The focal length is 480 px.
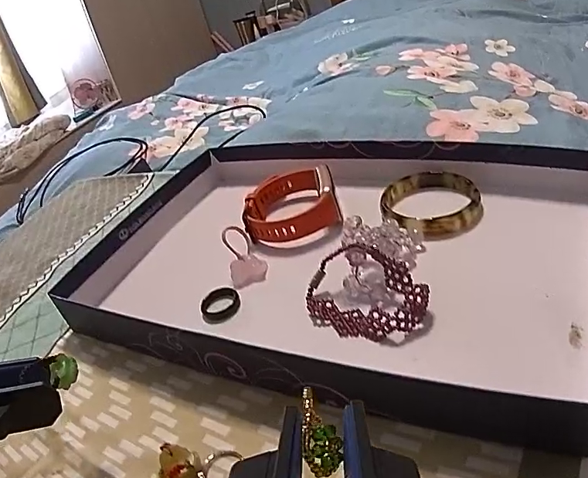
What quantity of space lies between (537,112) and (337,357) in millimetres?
483

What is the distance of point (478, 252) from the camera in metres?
0.241

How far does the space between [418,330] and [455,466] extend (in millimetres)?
71

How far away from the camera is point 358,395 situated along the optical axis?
0.560 ft

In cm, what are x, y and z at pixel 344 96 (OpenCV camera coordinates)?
(6.7, -19.9, 63.6)

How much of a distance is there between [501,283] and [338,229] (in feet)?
0.356

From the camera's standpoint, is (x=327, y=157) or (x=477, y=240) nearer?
(x=477, y=240)

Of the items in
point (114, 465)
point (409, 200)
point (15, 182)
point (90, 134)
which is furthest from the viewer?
point (15, 182)

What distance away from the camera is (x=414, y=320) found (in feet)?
0.681

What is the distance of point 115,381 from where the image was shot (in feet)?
0.771

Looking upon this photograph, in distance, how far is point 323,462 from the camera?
0.389ft

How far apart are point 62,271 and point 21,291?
0.148 ft

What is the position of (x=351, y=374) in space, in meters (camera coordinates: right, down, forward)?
(0.021, 0.048, 0.164)

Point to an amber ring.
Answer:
(185, 466)

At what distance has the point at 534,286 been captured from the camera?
0.687 feet

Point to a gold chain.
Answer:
[321, 440]

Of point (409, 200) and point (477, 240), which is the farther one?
point (409, 200)

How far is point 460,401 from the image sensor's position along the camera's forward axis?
14.5 cm

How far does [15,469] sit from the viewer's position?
19.6cm
